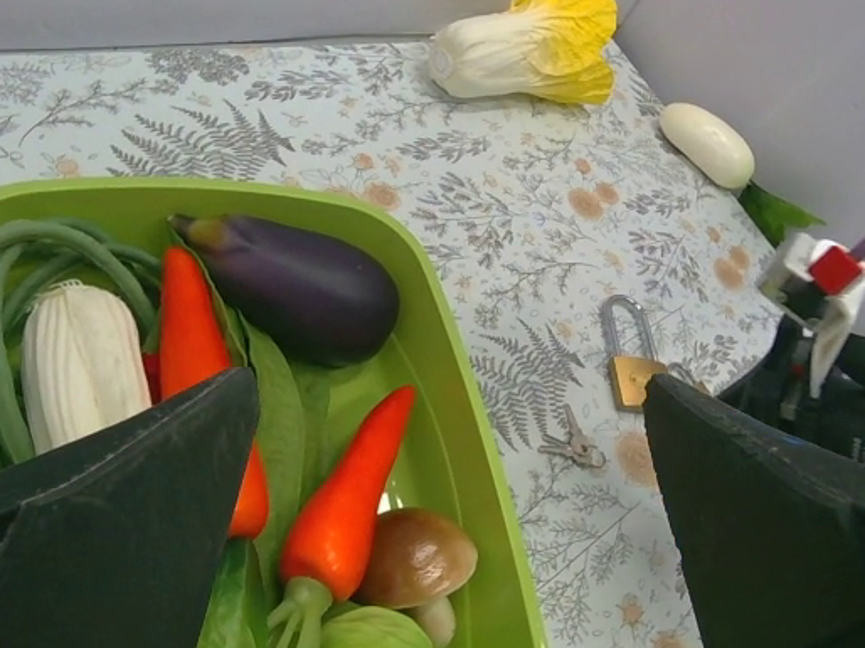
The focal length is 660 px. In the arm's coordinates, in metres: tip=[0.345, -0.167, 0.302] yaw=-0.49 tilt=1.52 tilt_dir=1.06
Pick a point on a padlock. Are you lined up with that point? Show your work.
Padlock: pixel (630, 371)
Going straight down, the gripper lands at: (267, 584)
Error right in the image ≈ 0.280 m
Error up in the image ≈ 0.213 m
Image right, in the arm's axes = (cos(yaw), sin(yaw)) = (cos(-0.49), sin(-0.49)) = (0.882, -0.471)
Image up, in the arm's axes = (-sin(yaw), cos(yaw)) = (0.471, 0.882)
Move = error right × image right + error up × image up = 0.280 × (0.882, -0.471) + 0.213 × (0.471, 0.882) = (0.347, 0.056) m
Goal = tip + move = (0.345, -0.167) + (0.347, 0.056) = (0.692, -0.111) m
Length of the move = √(0.347² + 0.056²) = 0.351 m
Lined up (within 0.02 m)? 0.351 ≥ 0.02, so no
